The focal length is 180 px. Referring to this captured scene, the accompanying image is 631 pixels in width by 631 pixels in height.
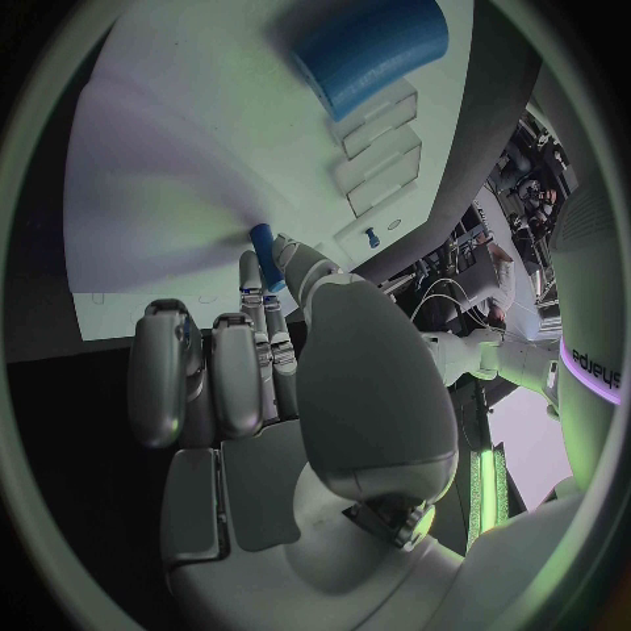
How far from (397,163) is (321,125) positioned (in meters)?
0.063

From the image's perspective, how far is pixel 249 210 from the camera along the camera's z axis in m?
0.112

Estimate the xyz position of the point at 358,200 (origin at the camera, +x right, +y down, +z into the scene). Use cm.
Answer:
(3.7, -7.3, 12.7)

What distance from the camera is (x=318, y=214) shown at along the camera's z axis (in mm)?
153

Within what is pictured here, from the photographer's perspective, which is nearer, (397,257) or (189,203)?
(189,203)

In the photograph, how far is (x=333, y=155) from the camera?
101 millimetres

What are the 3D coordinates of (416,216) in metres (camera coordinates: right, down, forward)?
(0.167, -0.127, 0.239)

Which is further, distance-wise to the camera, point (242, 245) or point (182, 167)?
point (242, 245)

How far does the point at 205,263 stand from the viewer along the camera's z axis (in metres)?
0.136

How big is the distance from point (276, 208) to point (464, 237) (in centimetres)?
164.3

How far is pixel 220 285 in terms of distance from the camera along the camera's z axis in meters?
0.177

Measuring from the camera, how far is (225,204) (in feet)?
0.320

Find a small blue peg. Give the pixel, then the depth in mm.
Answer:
(268,254), 119 mm

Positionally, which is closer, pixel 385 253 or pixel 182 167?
pixel 182 167

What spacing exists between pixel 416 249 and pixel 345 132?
0.466 m

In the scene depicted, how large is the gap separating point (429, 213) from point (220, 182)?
324 millimetres

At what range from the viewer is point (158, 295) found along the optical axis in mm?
130

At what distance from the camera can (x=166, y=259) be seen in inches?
4.12
